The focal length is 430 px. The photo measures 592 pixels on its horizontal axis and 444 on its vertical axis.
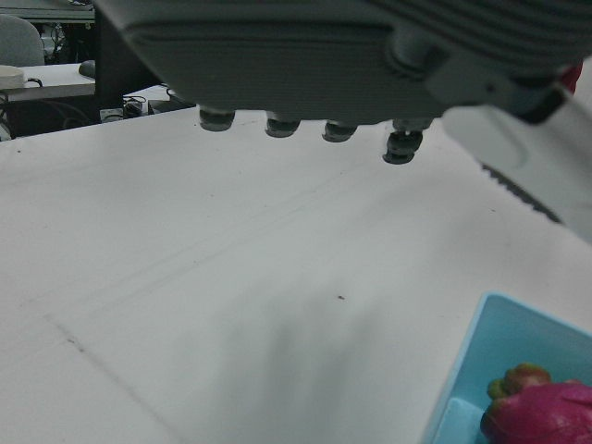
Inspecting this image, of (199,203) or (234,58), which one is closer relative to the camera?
(234,58)

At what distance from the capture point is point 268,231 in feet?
1.727

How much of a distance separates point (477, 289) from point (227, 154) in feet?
1.414

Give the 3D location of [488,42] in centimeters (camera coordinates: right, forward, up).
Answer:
(3.2, 7.1, 3.0)

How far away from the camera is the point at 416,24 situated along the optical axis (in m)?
0.073

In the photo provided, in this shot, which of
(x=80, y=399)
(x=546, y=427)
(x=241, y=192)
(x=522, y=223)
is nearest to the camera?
(x=546, y=427)

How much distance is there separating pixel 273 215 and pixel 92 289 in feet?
0.792

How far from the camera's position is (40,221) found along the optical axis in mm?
467

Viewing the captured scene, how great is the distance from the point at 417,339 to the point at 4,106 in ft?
2.565

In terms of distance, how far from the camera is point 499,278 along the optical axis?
0.520 meters

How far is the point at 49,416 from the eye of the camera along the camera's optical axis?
0.933 feet

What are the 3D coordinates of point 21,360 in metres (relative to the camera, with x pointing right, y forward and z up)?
(-0.205, 0.317, -0.104)

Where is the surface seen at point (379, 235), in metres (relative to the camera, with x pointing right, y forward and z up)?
(0.108, 0.562, -0.020)

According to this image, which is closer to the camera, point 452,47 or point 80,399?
point 452,47

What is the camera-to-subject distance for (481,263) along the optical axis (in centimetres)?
54.4

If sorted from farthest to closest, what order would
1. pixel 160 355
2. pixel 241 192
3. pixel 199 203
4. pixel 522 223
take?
pixel 522 223
pixel 241 192
pixel 199 203
pixel 160 355

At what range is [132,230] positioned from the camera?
0.482 meters

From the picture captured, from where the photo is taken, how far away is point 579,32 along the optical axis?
0.071 m

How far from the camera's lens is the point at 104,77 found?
76.8 cm

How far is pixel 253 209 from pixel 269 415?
0.302 metres

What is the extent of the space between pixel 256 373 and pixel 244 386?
16 mm

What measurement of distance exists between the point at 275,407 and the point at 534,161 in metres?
0.281

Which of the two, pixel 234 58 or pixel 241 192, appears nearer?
pixel 234 58
